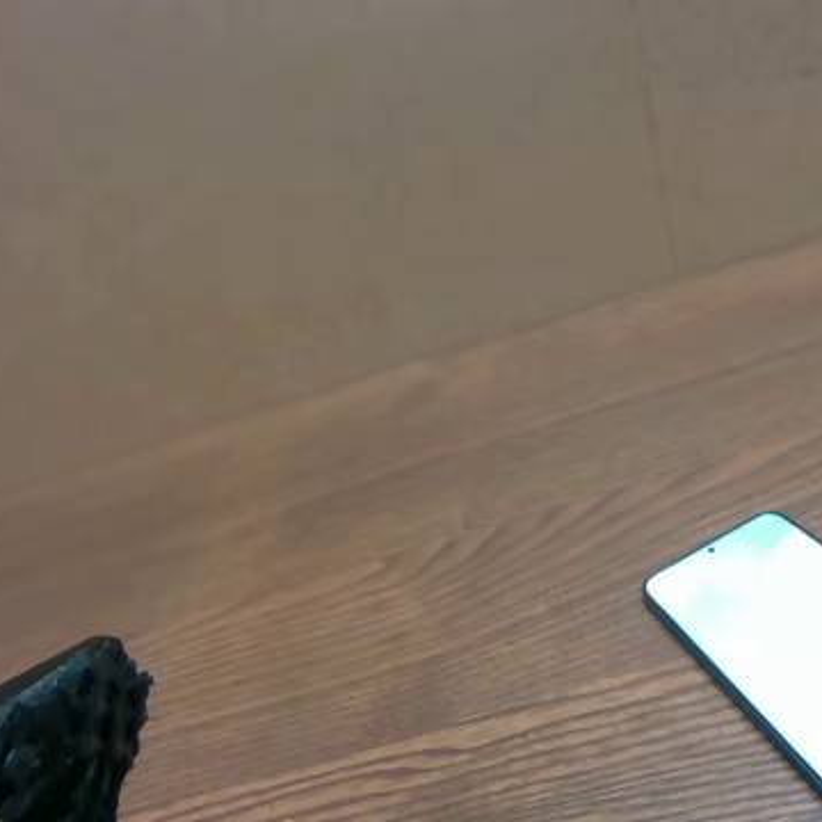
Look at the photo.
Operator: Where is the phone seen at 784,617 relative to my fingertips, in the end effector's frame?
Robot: 11.2 cm to the right / 12.7 cm down / 15.4 cm forward
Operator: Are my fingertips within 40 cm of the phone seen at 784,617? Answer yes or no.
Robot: yes
